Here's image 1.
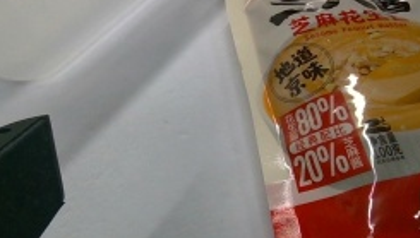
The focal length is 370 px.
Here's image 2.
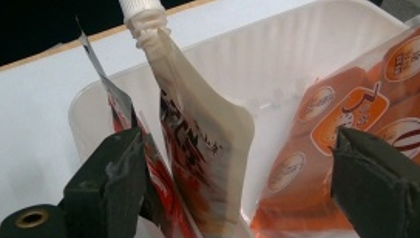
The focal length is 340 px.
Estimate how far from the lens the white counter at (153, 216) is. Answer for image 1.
13.2 centimeters.

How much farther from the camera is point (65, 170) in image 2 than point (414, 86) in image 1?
16.1 centimeters.

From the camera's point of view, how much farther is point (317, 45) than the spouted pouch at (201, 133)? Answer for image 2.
17.1 centimeters.

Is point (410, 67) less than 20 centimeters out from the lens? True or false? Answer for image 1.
True.

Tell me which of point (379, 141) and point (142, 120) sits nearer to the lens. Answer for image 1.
Point (379, 141).

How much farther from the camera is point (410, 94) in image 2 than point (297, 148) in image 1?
5.6 centimeters.

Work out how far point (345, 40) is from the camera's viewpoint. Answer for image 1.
13.8 centimeters.

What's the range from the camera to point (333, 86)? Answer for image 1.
12.7 centimeters.

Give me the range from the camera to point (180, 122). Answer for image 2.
15.0 centimeters.

